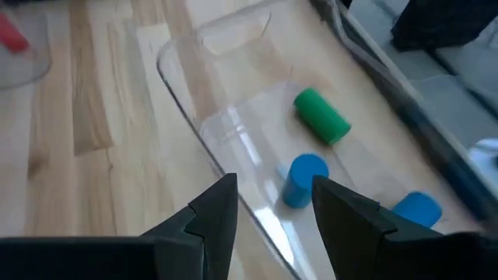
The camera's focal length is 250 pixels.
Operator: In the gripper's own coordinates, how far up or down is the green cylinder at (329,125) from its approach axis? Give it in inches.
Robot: 0.8 in down.
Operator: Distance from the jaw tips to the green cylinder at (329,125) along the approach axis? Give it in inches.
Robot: About 6.0 in.
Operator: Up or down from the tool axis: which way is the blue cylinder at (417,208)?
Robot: Down.
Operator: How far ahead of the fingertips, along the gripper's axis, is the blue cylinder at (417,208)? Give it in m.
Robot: About 0.086 m.
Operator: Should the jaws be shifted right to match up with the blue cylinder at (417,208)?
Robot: Yes.
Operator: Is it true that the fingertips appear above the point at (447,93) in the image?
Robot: No.
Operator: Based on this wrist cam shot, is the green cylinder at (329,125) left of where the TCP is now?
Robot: No.
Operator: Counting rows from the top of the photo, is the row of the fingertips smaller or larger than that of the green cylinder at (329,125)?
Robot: Larger.
